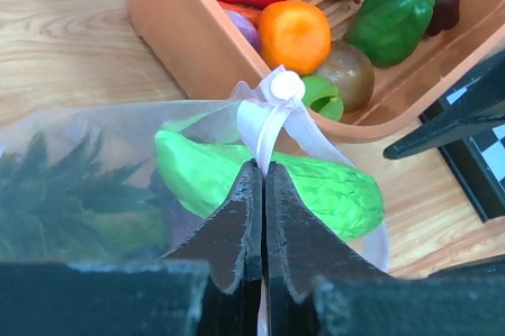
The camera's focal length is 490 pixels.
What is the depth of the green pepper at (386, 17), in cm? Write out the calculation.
True span: about 6.8 cm
Endpoints: (362, 4), (420, 37)
Apparent span = sqrt((420 - 362)^2 + (37 - 4)^2) = 67 px
Distance = focal length * true span / apparent span = 490 * 6.8 / 67 = 49.7 cm
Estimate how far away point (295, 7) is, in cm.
43.4
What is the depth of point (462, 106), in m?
0.215
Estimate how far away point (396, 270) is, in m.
0.481
